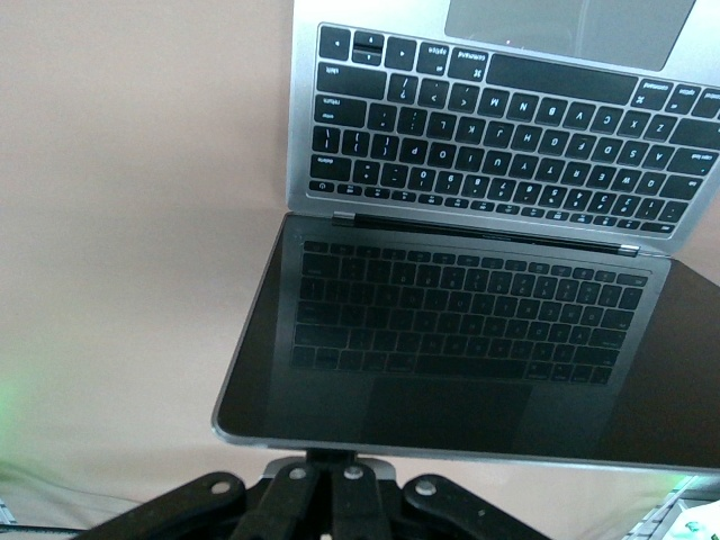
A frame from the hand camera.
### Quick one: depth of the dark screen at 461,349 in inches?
Approximately 8.0 inches

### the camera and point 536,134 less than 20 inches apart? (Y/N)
Y

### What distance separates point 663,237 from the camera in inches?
Approximately 12.8 inches

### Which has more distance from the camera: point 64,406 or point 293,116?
Point 64,406

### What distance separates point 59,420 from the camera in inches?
Approximately 16.8 inches

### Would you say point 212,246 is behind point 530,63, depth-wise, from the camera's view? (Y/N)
Y

